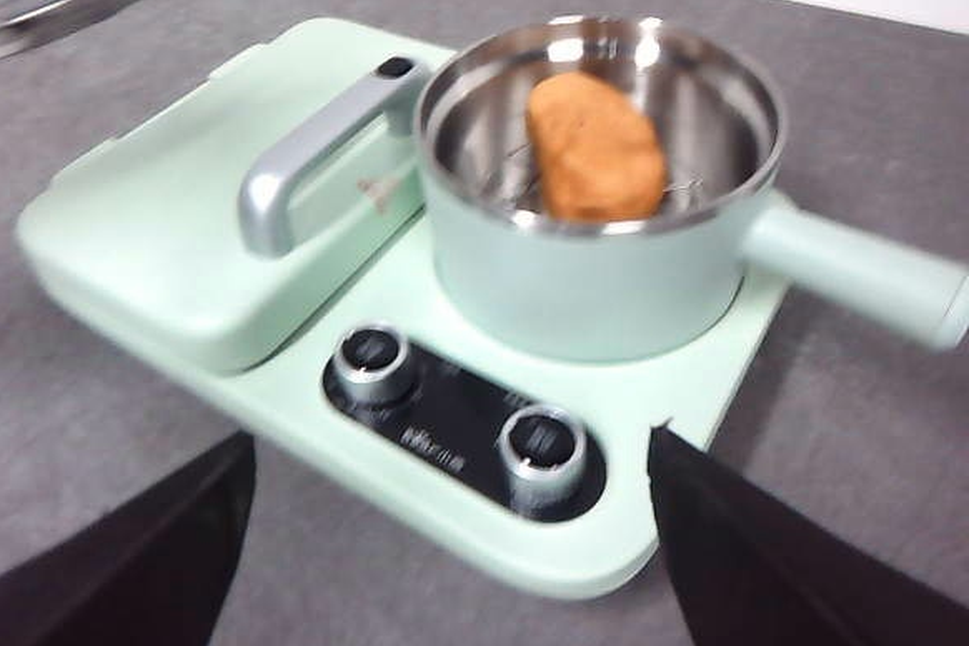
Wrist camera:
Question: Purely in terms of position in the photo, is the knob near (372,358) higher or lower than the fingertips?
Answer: Higher

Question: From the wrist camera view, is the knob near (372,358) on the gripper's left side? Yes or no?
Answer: Yes

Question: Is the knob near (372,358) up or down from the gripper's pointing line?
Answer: Down

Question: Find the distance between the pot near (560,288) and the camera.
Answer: 30.3cm

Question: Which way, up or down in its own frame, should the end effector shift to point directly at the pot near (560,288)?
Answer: Down

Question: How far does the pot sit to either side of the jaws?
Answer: 4.4cm right

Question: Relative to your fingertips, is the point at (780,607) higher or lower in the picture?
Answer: Lower

